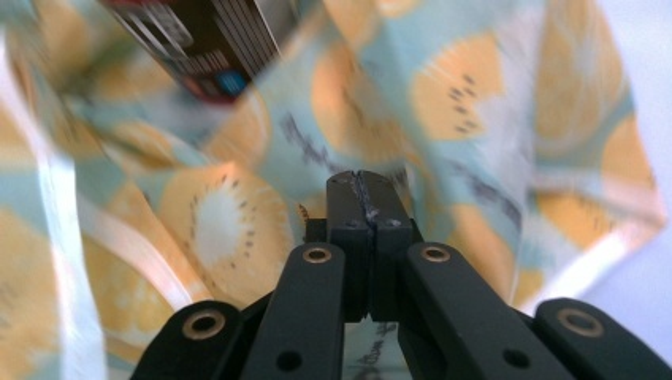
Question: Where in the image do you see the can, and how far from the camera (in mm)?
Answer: [197, 40], 113 millimetres

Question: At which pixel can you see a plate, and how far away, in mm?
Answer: not in view

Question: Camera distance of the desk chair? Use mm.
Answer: desk chair not visible

